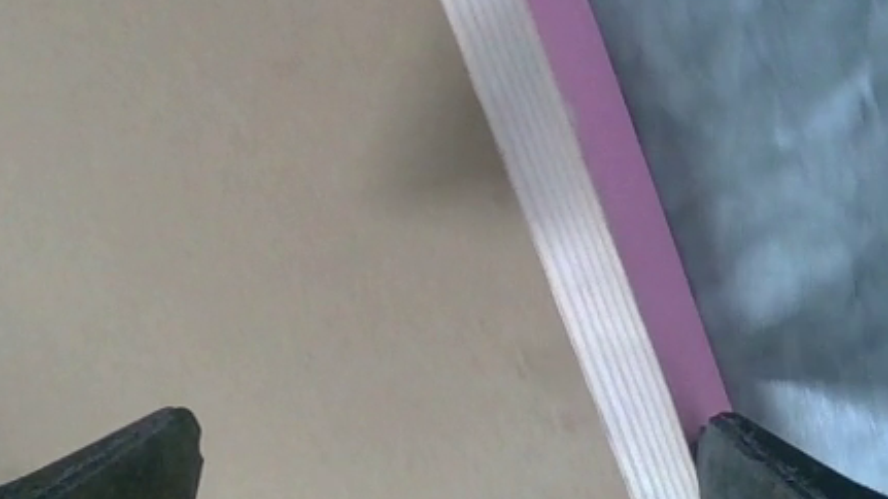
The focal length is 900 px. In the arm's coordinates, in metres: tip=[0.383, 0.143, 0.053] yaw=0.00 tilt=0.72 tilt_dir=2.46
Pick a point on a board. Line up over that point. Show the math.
Board: at (213, 238)
Where the gripper would land: (555, 349)
Error right in the picture ≈ -0.096 m
Error up in the picture ≈ 0.005 m
Picture right, in the arm's axes = (cos(yaw), sin(yaw)) = (cos(0.00), sin(0.00)) = (1.000, 0.000)
Picture up, in the arm's axes = (-sin(yaw), cos(yaw)) = (0.000, 1.000)
Move = error right * picture right + error up * picture up = -0.096 * (1.000, 0.000) + 0.005 * (0.000, 1.000) = (-0.096, 0.005) m
Goal = tip + move = (0.383, 0.143) + (-0.096, 0.005) = (0.287, 0.148) m
Distance to move = sqrt((-0.096)^2 + 0.005^2) = 0.096 m
Lined up already (within 0.02 m)? 0.096 >= 0.02, so no
